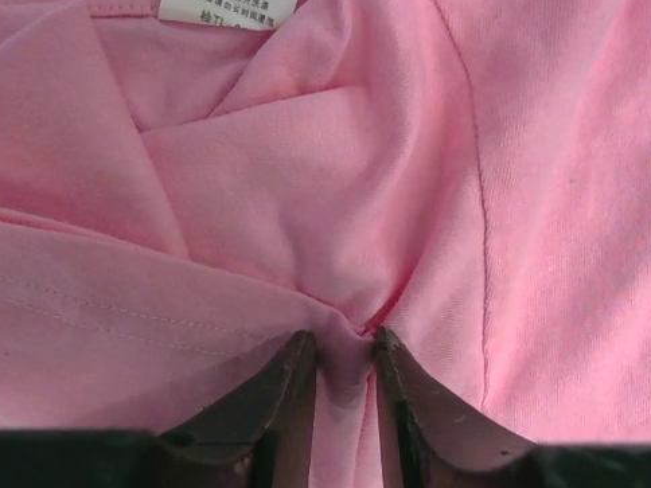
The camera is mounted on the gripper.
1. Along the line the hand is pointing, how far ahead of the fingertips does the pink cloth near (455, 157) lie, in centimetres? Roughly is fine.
3 centimetres
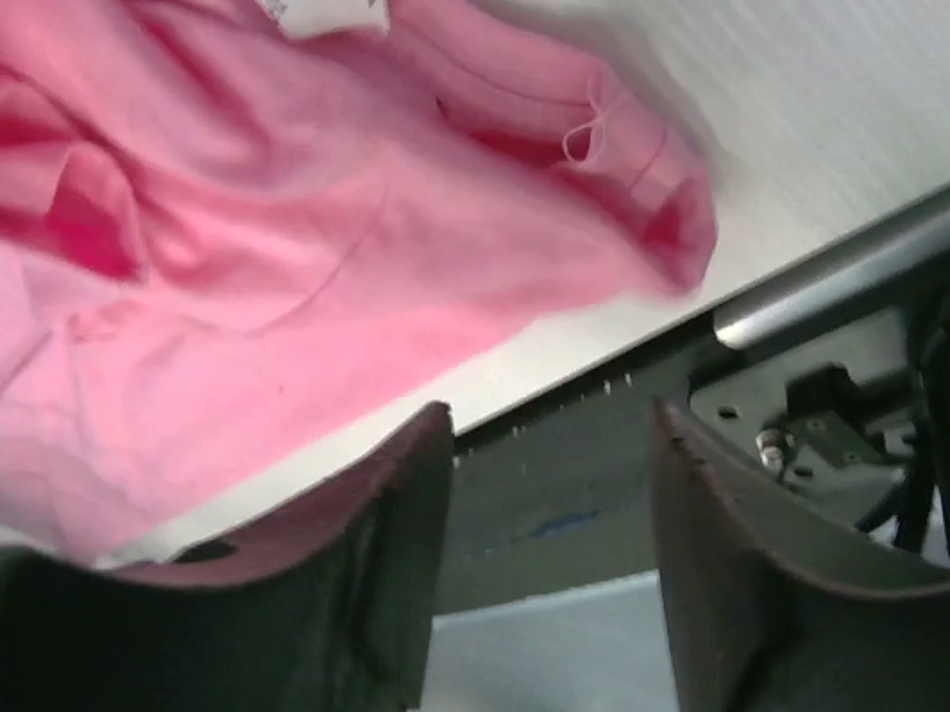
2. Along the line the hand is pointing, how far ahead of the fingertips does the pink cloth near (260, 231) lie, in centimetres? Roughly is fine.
8 centimetres
